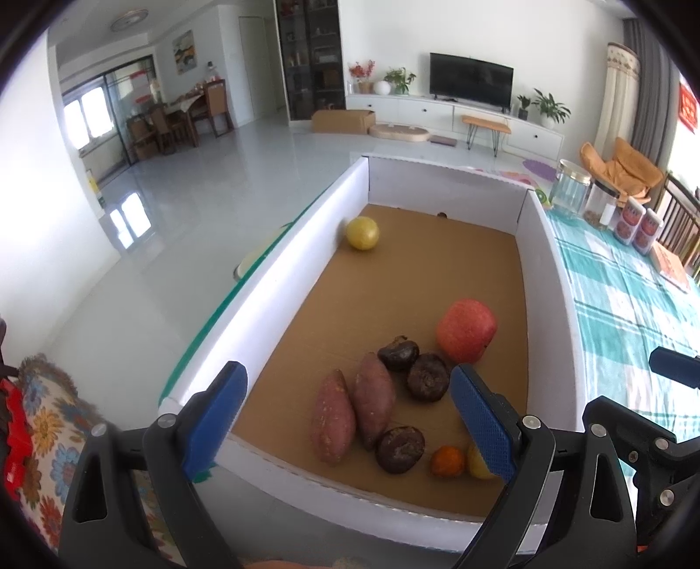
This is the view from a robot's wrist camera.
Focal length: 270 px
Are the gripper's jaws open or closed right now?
The gripper is open, with a wide gap between its blue-padded fingers.
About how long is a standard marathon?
A standard marathon is about 42.2 kilometres long.
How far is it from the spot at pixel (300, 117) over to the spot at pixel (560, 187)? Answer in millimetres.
Around 3169 millimetres
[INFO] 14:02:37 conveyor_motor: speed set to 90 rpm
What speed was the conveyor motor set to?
The conveyor motor was set to 90 rpm.
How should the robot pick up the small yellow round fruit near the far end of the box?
Close the padded fingers gently around its sides so it doesn't roll away or bruise.
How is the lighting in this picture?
Bright, mostly daylight
